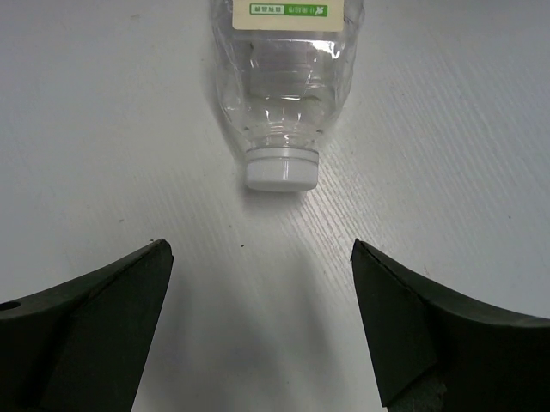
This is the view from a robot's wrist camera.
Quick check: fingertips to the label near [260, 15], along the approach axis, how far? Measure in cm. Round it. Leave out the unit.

8

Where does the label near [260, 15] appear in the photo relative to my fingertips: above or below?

Above

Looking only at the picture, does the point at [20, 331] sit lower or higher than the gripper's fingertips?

Lower

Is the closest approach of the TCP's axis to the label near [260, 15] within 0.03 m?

No

